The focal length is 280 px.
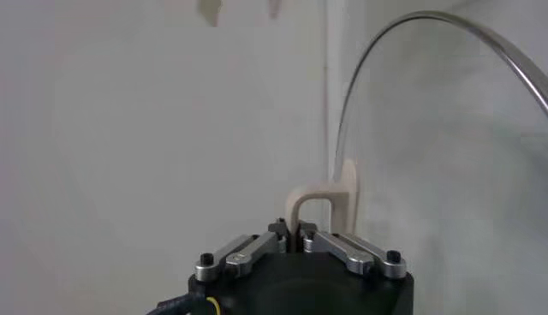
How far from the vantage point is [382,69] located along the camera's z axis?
330 millimetres

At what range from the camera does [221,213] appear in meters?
0.663

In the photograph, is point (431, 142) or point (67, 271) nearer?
point (431, 142)

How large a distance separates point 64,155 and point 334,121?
58.8 cm

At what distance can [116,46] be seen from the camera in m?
0.569

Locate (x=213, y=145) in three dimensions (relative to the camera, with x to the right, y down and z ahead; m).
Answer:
(-0.140, -0.032, 0.626)

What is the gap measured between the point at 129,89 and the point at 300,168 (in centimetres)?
40.6

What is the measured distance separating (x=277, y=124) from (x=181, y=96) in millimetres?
213

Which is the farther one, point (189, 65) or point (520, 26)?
point (189, 65)

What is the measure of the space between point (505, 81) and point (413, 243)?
0.174 m

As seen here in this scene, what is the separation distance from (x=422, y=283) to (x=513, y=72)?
0.200m

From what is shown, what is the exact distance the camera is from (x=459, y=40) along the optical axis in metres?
0.203

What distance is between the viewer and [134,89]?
0.590m

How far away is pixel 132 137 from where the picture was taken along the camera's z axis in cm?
61.4

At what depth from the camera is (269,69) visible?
0.593 meters

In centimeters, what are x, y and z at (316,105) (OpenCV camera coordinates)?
(8.6, -11.9, 61.3)

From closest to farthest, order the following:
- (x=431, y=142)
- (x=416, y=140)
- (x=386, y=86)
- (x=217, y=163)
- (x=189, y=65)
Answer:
1. (x=431, y=142)
2. (x=416, y=140)
3. (x=386, y=86)
4. (x=189, y=65)
5. (x=217, y=163)

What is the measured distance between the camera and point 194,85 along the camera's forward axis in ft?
1.947

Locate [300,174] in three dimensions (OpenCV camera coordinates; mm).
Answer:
(54, 32, 647)

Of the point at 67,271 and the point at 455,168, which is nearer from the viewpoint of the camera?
the point at 455,168

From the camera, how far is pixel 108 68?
57.7 centimetres

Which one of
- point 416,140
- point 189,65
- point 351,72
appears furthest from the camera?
point 189,65

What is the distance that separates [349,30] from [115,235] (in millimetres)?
670
